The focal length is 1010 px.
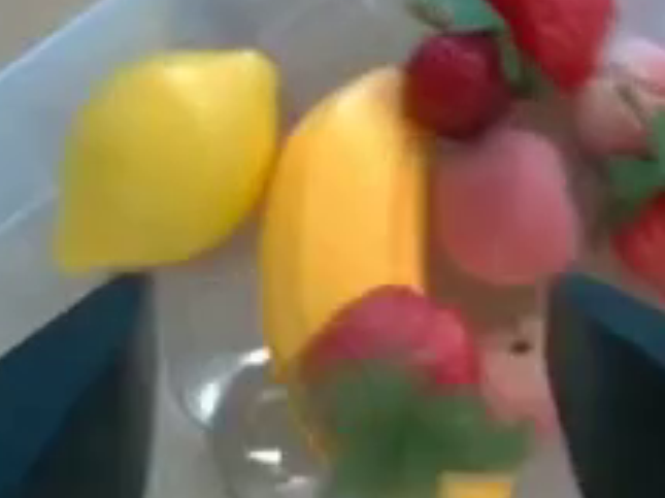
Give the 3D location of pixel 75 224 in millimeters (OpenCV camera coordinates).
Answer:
(-55, -6, 216)

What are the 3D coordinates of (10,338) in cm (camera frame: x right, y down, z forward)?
(-7.9, 2.2, 24.8)

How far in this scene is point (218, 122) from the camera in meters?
0.209

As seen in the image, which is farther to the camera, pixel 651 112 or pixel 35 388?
pixel 651 112

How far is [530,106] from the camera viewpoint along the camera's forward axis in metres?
0.218

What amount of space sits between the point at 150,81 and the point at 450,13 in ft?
0.215

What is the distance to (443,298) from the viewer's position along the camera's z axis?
229 millimetres

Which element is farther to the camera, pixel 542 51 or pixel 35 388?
pixel 542 51

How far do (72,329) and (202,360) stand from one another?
0.156 m

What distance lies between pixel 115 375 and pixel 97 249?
0.449ft

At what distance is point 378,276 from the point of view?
0.206 metres

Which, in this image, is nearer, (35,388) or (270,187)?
(35,388)

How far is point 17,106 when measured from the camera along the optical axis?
253 millimetres

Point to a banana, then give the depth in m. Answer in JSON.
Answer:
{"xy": [347, 214], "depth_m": 0.207}

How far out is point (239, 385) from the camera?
0.242 m

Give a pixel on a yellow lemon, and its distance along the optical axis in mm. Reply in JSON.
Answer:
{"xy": [168, 156], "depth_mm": 208}

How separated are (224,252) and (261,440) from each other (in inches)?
1.77

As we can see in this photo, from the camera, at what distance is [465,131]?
0.214 m

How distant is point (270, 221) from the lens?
8.35 inches
